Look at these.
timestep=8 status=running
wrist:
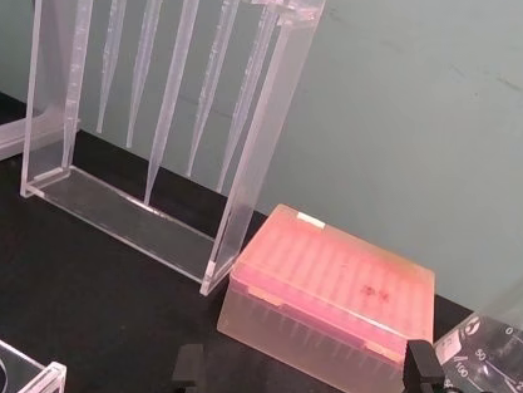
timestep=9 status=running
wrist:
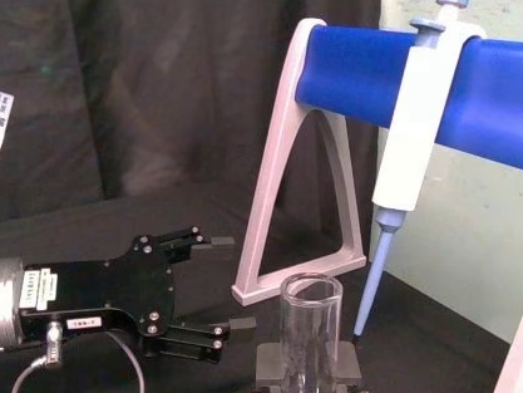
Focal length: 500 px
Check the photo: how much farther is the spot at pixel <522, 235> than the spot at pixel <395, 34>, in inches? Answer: 14.5
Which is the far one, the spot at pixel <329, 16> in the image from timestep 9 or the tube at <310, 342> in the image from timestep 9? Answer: spot at pixel <329, 16> in the image from timestep 9
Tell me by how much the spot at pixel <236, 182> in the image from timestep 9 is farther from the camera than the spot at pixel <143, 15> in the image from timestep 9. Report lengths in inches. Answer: 5.6
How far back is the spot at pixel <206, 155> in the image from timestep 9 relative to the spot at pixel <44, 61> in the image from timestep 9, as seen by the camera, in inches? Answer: 7.2
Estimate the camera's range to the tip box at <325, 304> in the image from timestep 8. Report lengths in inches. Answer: 10.9
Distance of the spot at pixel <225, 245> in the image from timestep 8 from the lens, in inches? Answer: 12.6
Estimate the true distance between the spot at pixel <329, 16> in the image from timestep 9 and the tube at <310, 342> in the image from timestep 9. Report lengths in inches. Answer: 29.9
